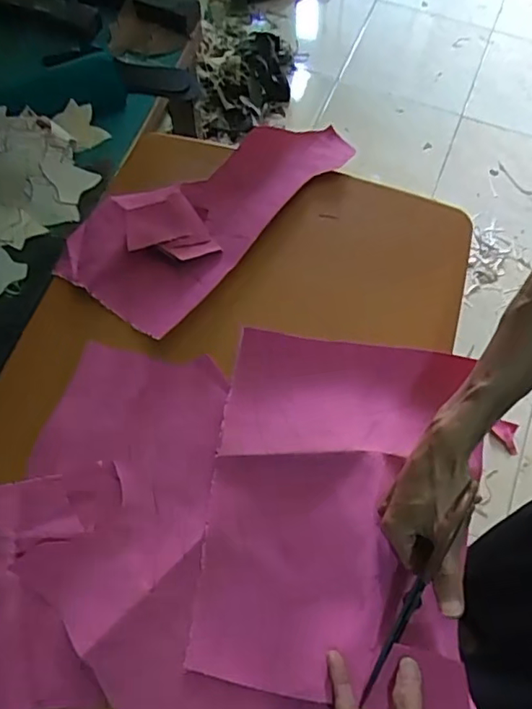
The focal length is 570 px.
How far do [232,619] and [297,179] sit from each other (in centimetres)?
54.4

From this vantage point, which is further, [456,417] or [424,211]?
[424,211]

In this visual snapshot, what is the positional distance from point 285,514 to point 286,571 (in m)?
0.054

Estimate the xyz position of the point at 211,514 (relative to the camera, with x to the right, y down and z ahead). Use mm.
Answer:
(-55, 164, 576)

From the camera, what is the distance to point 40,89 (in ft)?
3.609

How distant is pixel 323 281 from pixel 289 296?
49 millimetres

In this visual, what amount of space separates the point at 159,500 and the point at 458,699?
32.5 centimetres

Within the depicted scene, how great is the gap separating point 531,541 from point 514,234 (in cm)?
118.3

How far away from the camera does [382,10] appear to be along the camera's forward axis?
1934 mm

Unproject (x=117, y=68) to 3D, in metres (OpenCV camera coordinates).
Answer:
(-0.254, -0.489, 0.980)

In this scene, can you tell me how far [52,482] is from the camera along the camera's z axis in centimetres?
59.7

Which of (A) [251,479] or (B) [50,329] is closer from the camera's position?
(A) [251,479]

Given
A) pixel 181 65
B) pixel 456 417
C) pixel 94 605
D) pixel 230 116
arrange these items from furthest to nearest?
pixel 230 116, pixel 181 65, pixel 94 605, pixel 456 417

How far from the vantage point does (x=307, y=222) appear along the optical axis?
735 millimetres

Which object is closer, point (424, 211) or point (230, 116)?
point (424, 211)

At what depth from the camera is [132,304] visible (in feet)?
2.252

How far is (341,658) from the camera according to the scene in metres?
0.472

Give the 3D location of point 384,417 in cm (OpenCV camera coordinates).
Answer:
(13.0, 7.0, 62.4)

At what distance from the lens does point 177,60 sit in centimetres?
102.3

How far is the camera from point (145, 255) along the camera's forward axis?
0.708m

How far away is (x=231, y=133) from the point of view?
176.5 centimetres

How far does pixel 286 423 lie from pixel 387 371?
0.131 m

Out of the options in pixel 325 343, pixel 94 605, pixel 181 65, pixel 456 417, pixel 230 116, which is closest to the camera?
pixel 456 417
